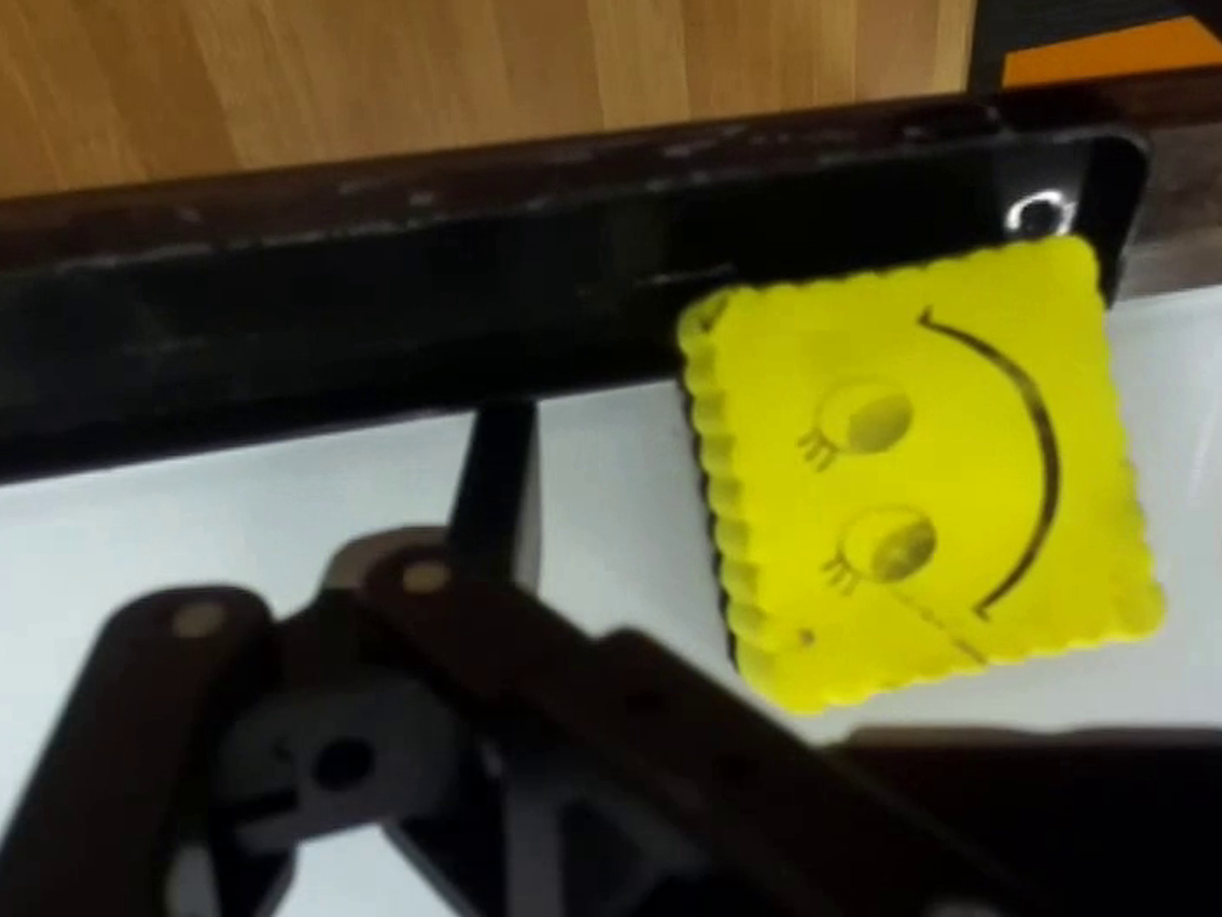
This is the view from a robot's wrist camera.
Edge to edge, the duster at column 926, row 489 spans 2.0 inches.
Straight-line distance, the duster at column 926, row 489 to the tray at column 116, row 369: 4.0 inches.
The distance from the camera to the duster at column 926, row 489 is 6.0 inches.
